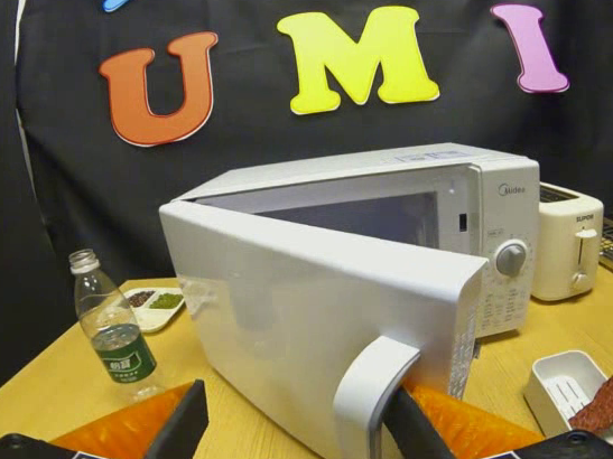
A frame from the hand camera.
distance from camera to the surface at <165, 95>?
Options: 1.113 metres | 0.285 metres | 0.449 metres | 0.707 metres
0.707 metres
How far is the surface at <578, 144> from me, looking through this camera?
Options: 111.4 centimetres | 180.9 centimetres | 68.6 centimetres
68.6 centimetres
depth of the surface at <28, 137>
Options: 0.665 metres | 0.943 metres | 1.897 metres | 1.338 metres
0.665 metres
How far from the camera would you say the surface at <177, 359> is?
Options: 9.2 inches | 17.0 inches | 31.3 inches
17.0 inches
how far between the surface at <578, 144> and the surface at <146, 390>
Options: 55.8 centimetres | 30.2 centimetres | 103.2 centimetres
103.2 centimetres
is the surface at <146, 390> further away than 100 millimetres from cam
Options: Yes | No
Yes
